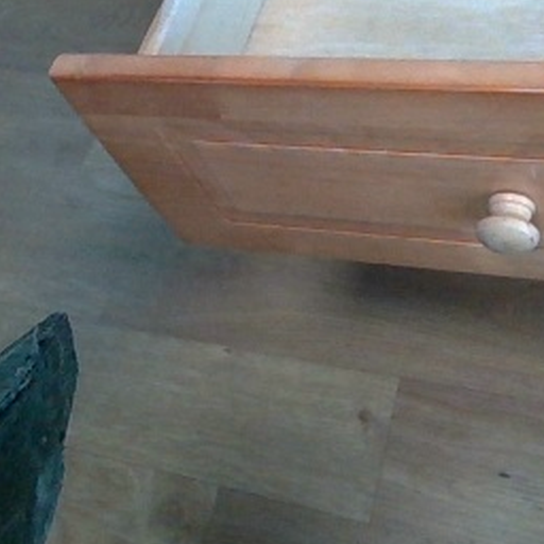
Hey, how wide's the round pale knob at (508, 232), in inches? 0.8 in.
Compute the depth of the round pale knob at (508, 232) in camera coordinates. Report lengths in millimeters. 323 mm.
